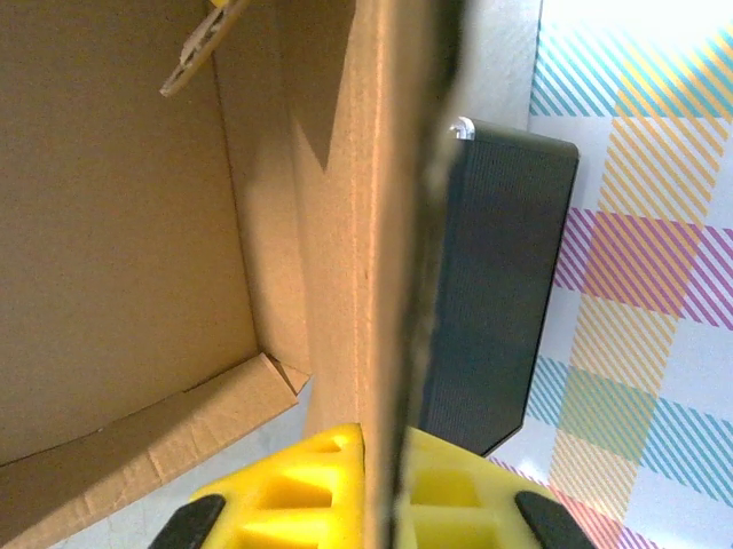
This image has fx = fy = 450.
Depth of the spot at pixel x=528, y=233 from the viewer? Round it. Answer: 36 cm.
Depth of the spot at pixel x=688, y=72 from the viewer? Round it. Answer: 36 cm.
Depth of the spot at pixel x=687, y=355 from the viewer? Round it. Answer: 42 cm.
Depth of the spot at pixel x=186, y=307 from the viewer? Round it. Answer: 24 cm.
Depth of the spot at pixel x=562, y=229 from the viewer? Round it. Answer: 41 cm.
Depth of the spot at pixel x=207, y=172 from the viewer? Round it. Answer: 22 cm.
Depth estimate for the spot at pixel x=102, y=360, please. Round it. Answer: 22 cm.
